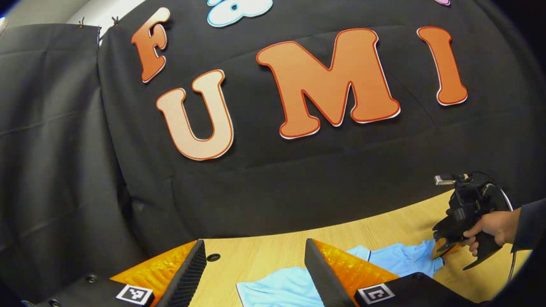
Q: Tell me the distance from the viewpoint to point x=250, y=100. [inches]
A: 23.1 inches
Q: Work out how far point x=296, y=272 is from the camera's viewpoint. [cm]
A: 47.4 centimetres
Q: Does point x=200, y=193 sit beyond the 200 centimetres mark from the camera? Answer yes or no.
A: no
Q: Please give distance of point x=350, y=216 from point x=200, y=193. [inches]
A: 22.9 inches
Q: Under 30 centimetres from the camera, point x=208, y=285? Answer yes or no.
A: no
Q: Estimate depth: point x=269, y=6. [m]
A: 0.468 metres
